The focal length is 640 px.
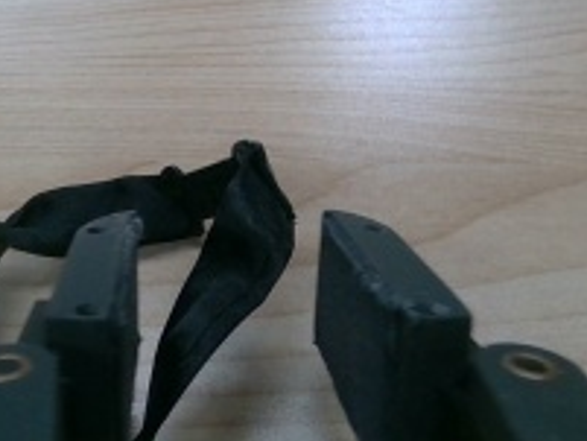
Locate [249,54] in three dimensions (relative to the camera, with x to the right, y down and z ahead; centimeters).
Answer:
(-1.3, -4.7, 18.1)

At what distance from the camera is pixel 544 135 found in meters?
0.160

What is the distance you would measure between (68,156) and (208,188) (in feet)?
0.159

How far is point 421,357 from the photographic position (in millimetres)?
75

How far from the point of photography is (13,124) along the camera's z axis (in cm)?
16.8

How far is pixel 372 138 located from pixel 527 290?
0.165 feet

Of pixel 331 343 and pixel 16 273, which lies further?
pixel 16 273

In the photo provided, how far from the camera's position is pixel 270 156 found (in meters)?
0.159

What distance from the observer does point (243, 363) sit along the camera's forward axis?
128 mm

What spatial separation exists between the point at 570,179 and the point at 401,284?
0.294ft

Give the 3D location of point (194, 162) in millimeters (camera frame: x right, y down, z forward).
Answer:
(-25, -15, 159)

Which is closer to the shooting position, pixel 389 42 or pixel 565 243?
pixel 565 243

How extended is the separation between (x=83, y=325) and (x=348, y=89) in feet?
0.389

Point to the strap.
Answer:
(214, 281)

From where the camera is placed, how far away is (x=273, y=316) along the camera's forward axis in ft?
0.440

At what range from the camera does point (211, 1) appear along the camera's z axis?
0.643ft

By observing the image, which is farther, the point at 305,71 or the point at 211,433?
the point at 305,71

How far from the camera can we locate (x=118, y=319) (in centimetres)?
7.0
